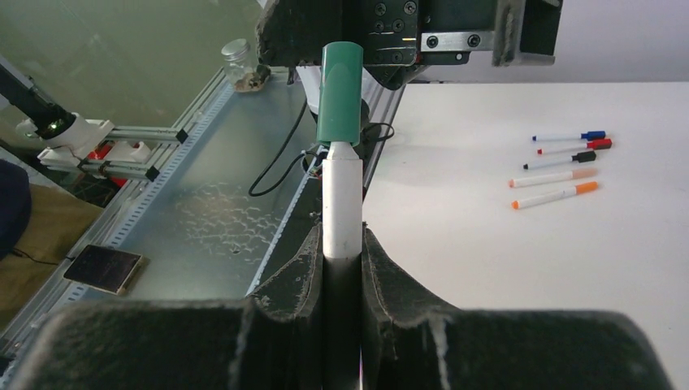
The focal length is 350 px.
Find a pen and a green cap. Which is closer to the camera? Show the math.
Pen: pixel (587, 187), depth ≈ 51.4 cm
Green cap: pixel (343, 53), depth ≈ 10.2 cm
Compare the depths: 10.2 < 51.4
Closer to the camera: green cap
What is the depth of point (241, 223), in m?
0.65
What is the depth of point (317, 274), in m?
0.10
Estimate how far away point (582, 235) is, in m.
0.48
